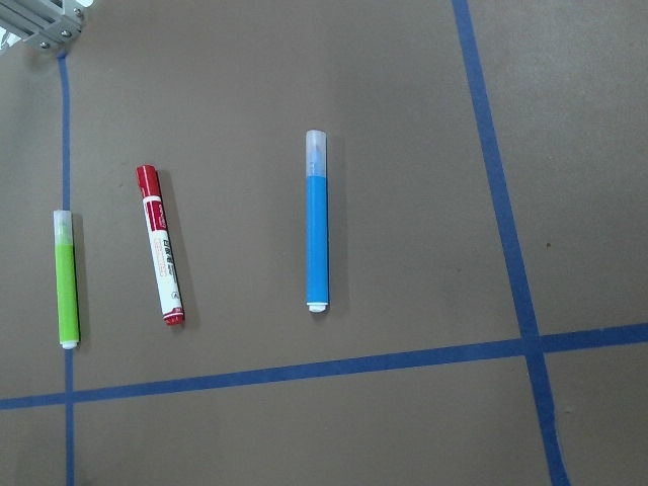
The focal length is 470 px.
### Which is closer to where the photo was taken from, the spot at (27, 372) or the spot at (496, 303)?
The spot at (496, 303)

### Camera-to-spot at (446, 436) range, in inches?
11.4 inches

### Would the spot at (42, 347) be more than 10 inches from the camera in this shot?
Yes

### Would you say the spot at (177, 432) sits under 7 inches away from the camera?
No

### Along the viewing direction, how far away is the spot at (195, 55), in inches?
16.8 inches

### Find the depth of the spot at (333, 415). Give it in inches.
12.6 inches

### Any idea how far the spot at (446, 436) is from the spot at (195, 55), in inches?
14.8 inches

